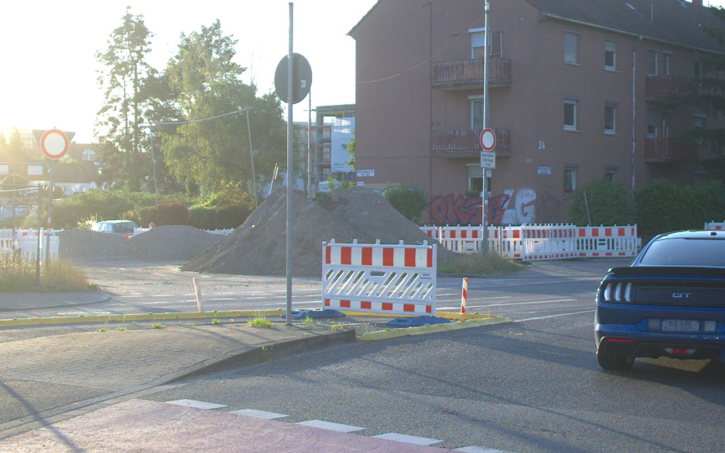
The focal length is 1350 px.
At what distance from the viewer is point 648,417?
1037 cm

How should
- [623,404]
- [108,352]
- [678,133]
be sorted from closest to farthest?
1. [623,404]
2. [108,352]
3. [678,133]

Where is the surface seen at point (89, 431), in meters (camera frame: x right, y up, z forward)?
(-1.89, -1.41, 9.32)

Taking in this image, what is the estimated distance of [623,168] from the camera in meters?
58.6

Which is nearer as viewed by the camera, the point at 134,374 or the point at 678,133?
the point at 134,374

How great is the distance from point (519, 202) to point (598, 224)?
14.5ft

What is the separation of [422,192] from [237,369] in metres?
39.7

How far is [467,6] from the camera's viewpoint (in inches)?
2210

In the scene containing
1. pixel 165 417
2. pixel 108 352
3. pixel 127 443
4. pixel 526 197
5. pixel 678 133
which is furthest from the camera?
pixel 678 133

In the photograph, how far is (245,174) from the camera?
76.9m

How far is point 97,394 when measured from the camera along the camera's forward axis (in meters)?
11.0

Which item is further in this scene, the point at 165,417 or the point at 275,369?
the point at 275,369

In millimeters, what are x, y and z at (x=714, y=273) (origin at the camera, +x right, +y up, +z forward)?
(2997, -399, 11479)

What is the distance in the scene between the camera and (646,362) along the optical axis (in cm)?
1141

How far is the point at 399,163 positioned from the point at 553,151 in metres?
7.57

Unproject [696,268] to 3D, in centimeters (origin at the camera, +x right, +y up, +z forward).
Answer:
(284, -36, 1147)

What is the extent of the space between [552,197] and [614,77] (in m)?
7.21

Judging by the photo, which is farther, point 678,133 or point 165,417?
point 678,133

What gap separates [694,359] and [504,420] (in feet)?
6.97

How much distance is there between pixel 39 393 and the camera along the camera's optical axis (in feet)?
36.4

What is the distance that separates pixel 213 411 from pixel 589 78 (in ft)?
156

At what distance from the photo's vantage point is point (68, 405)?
34.4 ft

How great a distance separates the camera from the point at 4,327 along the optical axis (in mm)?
17280
